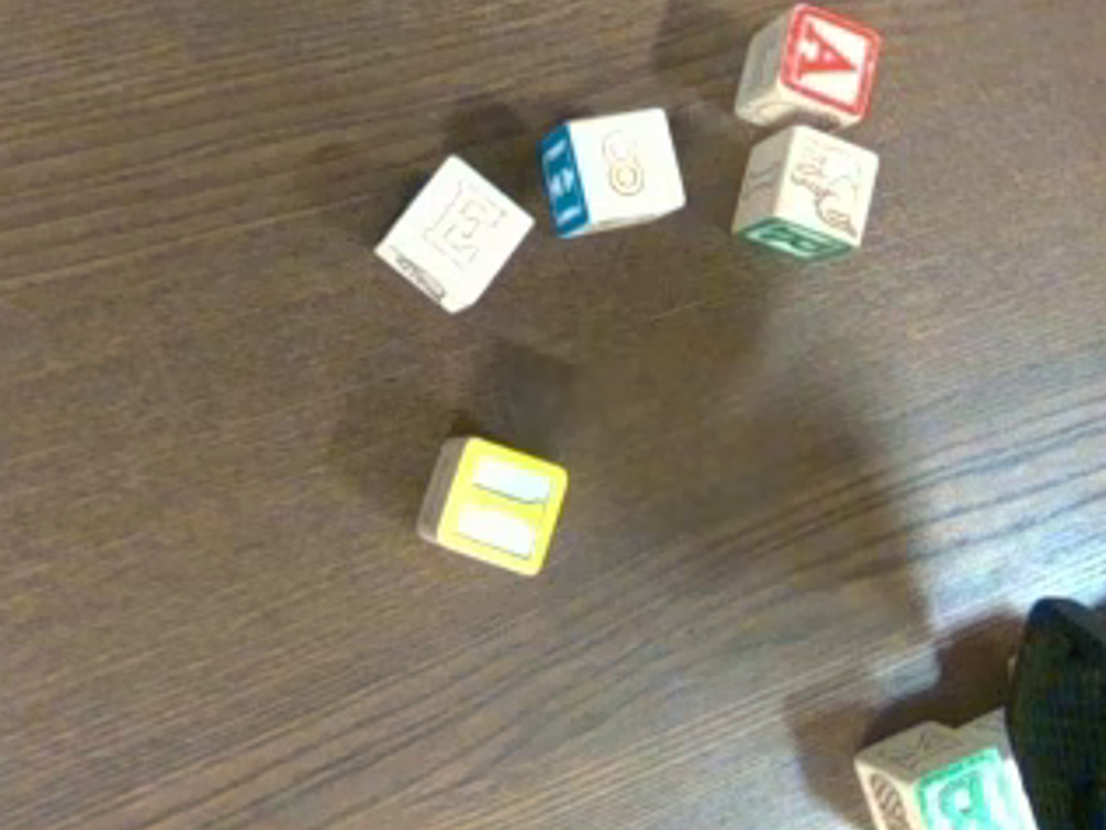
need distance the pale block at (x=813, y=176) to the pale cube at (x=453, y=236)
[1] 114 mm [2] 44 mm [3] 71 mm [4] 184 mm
[1] 114 mm

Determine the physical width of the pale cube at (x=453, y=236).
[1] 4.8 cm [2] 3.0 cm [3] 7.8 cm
[2] 3.0 cm

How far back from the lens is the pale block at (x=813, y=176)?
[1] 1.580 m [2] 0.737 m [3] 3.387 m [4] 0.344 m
[4] 0.344 m

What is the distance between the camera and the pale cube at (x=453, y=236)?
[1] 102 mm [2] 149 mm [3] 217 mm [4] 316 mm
[4] 316 mm

